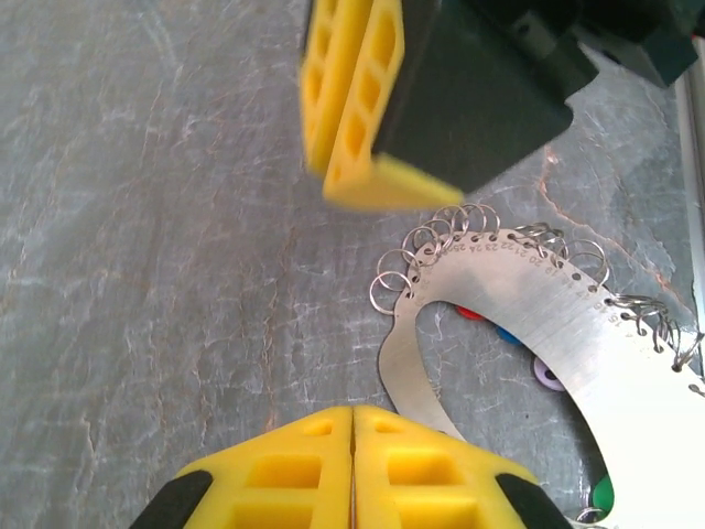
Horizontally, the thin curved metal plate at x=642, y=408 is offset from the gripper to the right.
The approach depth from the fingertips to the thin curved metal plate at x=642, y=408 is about 3.2 inches.
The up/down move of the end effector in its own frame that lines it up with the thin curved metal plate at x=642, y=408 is 2.8 inches down.
